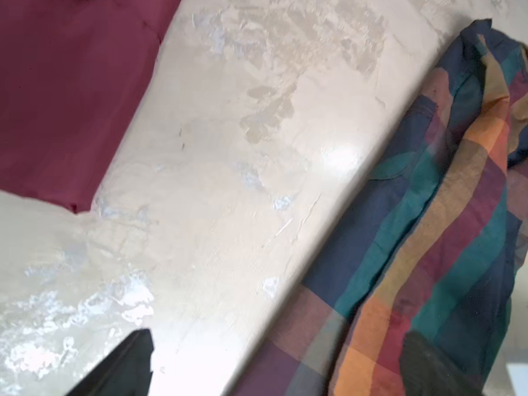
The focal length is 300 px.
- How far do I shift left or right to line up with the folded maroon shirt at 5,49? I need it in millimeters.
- left by 162 mm
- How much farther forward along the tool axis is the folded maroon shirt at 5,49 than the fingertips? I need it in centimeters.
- 13.5 cm
